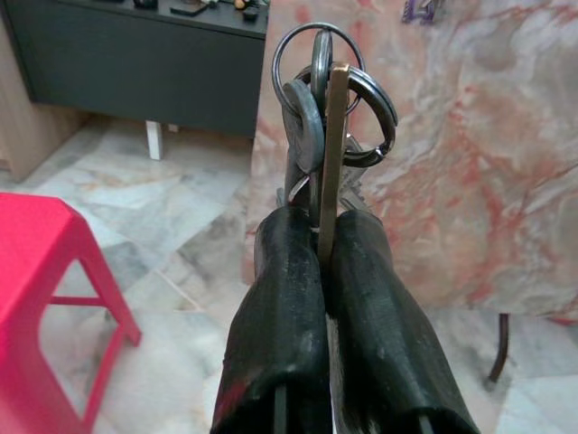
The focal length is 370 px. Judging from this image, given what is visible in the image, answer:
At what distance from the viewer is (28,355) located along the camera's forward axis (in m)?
0.451

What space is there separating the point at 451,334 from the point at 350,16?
0.883 metres

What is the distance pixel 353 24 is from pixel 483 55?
18.0cm

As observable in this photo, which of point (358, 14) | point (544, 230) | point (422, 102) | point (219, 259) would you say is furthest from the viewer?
point (219, 259)

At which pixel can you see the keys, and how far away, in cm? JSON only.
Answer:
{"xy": [327, 100], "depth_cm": 7.2}

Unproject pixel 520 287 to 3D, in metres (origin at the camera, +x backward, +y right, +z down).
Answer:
(-0.758, 0.473, 0.150)

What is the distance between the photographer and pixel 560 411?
2.928ft

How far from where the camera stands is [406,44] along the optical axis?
47.5 centimetres

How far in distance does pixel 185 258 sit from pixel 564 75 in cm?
94.2

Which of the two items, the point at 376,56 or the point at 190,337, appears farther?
the point at 190,337

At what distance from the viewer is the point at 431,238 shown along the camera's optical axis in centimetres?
67.2

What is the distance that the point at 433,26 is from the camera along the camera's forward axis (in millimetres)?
462

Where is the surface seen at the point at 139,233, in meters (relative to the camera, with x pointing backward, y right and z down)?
(-1.111, -0.463, 0.055)

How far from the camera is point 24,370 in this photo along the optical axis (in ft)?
1.468

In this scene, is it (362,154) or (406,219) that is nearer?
(362,154)

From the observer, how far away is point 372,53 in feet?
1.580

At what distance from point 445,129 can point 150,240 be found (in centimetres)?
88.0

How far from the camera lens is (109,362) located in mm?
702
